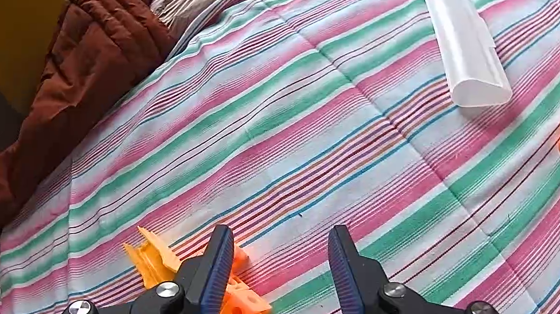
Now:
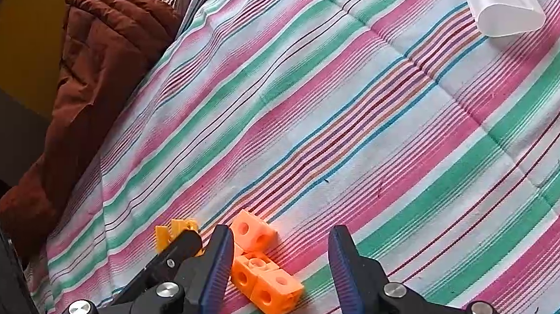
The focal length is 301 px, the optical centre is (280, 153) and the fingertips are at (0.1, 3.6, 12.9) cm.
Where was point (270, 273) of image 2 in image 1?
[242, 291]
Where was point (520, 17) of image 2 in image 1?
[489, 92]
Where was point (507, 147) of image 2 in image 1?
[464, 201]
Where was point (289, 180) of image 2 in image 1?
[264, 211]
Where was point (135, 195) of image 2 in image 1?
[105, 203]
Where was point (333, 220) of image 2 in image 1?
[303, 251]
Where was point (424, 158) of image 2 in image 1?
[390, 204]
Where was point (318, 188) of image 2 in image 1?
[291, 221]
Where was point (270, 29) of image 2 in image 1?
[263, 70]
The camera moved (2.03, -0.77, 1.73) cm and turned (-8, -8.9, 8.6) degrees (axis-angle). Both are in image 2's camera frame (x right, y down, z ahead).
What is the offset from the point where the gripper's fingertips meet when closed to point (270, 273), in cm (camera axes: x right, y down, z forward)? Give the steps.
Match in image 1: (242, 291)
Lens distortion: noticeable, but triangulation still works here
Corrected for the turn = (242, 291) rotated by (8, 8.9, -8.6) degrees = (306, 243)
Disparity in x = 306 - 270 = 36 px
Pixels from centre = 306 - 280 = 26 px
Depth = (focal length * move right - pixels from centre * move ahead) / disparity = (301 * 2.03 - 26 * 1.73) / 36 = (611.03 - 44.98) / 36 = 566.05 / 36 = 15.7 cm
Right of the camera ≈ -0.6 cm
Down from the camera ≈ 6.7 cm
Offset = (right, down, depth) - fingertips = (-0.6, 6.7, 15.7) - (0.1, 3.6, 12.9) = (-0.7, 3.1, 2.8) cm
If I closed now, would that point be between the fingertips? no
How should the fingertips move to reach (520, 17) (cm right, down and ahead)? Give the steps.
Match in image 1: (489, 92)
Lens distortion: too large to triangulate
Estimated depth ≈ 12.9 cm
Right of the camera ≈ 15.1 cm
Down from the camera ≈ -8.5 cm
Offset = (right, down, depth) - fingertips = (15.1, -8.5, 12.9) - (0.1, 3.6, 12.9) = (15.0, -12.1, 0.0) cm
If I closed now, would that point be between the fingertips? no
